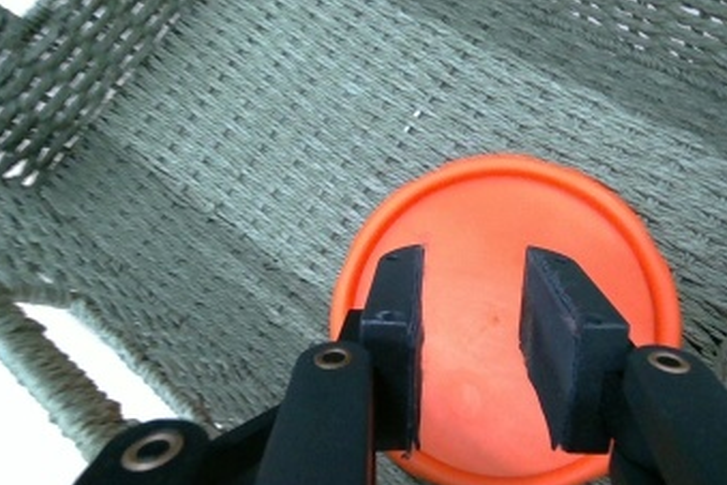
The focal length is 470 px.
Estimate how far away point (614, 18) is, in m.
0.23
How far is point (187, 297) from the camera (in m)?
0.26
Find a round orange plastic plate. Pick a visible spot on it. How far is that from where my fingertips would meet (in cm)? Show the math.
Where the fingertips would meet: pixel (462, 284), depth ~ 11.2 cm
Round orange plastic plate: pixel (599, 250), depth ~ 21.0 cm
Ahead = object depth - fingertip depth = 21.0 - 11.2 = 9.8 cm
Right of the fingertips ~ 7.0 cm
Down from the fingertips ~ -0.8 cm
Distance = sqrt(ahead**2 + right**2 + down**2) = sqrt(9.8**2 + 7.0**2 + (-0.8)**2) = 12.1 cm
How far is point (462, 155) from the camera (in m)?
0.25
